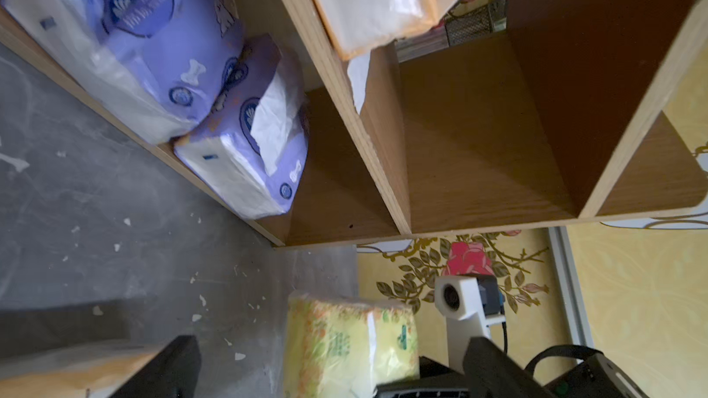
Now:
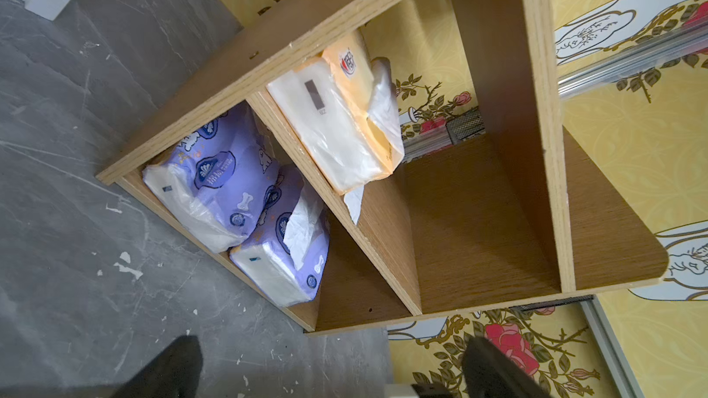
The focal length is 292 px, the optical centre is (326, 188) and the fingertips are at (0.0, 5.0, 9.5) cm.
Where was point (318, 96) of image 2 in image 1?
out of view
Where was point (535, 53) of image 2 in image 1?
out of view
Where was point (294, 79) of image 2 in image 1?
out of view
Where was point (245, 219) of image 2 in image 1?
[194, 98]
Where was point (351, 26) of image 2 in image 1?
out of view
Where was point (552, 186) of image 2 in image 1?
[664, 71]
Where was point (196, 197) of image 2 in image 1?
[103, 45]
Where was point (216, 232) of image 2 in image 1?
[146, 111]
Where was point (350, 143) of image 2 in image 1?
out of view
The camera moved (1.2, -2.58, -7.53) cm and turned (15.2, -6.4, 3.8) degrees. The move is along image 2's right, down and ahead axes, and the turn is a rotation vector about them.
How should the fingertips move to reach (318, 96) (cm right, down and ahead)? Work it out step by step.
In image 1: out of view, so can't triangulate
Depth ≈ 18.6 cm
Right of the camera ≈ -0.5 cm
Down from the camera ≈ -5.4 cm
Offset = (right, down, depth) − fingertips = (-0.5, -5.4, 18.6) − (0.0, 5.0, 9.5) = (-0.5, -10.4, 9.1) cm
Is that point where the fingertips would close? no
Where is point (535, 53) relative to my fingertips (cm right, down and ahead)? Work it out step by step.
In image 1: out of view, so can't triangulate
Depth ≈ 14.9 cm
Right of the camera ≈ 10.7 cm
Down from the camera ≈ -6.4 cm
Offset = (right, down, depth) − fingertips = (10.7, -6.4, 14.9) − (0.0, 5.0, 9.5) = (10.7, -11.4, 5.4) cm
Is that point where the fingertips would close? no
